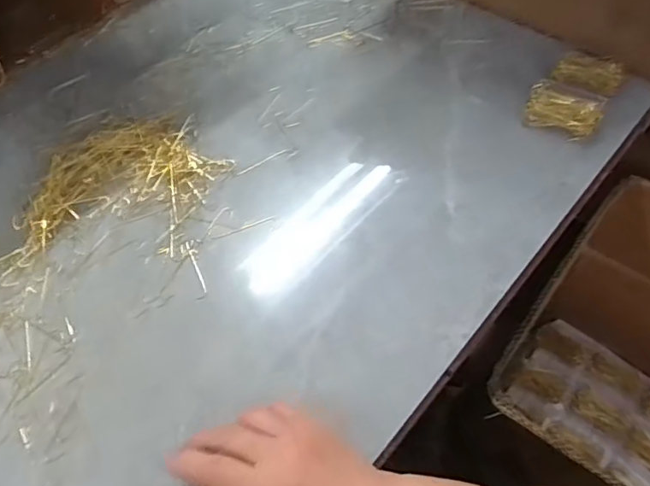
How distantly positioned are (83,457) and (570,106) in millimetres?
550

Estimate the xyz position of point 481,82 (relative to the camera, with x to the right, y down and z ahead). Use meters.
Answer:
(0.179, -0.184, 0.614)

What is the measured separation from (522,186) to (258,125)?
283 millimetres

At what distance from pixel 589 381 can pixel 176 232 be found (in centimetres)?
68.1

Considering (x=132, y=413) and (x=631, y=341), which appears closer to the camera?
(x=132, y=413)

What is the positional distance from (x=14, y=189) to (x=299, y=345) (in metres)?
0.34

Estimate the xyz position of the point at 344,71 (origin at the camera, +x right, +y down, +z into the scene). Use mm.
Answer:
(23, -207, 645)

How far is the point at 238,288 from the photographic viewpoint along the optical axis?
1.569ft

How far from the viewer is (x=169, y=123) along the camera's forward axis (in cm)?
57.4

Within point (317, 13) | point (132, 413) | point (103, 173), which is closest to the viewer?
point (132, 413)

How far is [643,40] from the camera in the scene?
0.62m

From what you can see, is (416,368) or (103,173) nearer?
(416,368)

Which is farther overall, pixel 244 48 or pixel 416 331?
pixel 244 48

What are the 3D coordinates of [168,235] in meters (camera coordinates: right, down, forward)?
(-0.148, -0.007, 0.512)

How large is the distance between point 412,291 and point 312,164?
165 millimetres

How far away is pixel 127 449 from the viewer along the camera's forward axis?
0.41 metres

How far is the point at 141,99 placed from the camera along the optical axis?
0.63m

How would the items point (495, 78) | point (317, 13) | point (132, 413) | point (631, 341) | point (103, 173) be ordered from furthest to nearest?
point (631, 341), point (317, 13), point (495, 78), point (103, 173), point (132, 413)

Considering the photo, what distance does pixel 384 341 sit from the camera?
0.46m

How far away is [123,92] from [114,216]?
0.612 feet

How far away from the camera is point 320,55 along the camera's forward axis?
65.9cm

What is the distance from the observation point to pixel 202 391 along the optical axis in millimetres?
430

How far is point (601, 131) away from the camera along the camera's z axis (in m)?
0.56
